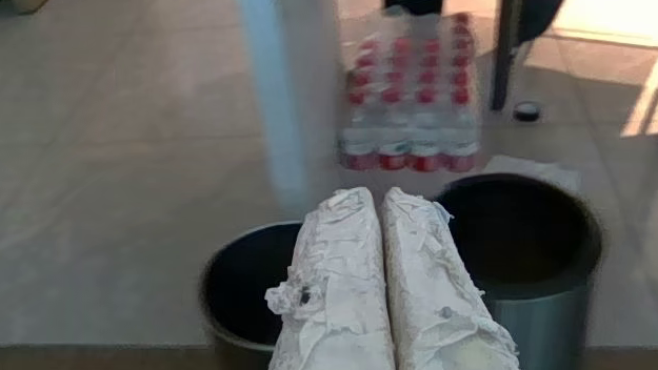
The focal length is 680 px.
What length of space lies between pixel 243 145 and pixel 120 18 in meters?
0.938

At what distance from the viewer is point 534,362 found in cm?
74.1

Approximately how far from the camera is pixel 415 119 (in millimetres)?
1219

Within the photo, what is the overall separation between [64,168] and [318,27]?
751mm

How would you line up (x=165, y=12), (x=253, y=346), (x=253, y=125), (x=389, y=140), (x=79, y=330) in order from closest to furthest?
1. (x=253, y=346)
2. (x=79, y=330)
3. (x=389, y=140)
4. (x=253, y=125)
5. (x=165, y=12)

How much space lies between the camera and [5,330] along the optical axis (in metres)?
1.116

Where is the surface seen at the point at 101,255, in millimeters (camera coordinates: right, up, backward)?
(-424, -133, -1251)

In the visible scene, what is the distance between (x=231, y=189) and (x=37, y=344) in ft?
1.570

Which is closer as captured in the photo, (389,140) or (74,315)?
(74,315)

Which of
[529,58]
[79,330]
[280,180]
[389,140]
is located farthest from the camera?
[529,58]

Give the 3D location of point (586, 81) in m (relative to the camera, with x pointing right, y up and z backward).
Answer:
(0.585, 0.233, -1.598)

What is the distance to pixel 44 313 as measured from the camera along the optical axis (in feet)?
3.732

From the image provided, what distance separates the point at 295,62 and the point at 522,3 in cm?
79.1

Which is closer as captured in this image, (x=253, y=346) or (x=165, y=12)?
(x=253, y=346)

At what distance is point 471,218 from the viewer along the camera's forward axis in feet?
2.771

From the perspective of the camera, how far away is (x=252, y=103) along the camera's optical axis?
1.651 metres

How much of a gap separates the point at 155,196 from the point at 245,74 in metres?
0.518

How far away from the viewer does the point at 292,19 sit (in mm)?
824

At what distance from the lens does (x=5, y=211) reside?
1.396 meters

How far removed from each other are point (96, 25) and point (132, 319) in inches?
52.80

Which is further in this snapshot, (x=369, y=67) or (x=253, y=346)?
(x=369, y=67)

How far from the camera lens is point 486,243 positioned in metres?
0.858

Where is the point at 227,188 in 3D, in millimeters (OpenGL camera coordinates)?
(-208, -10, -1386)
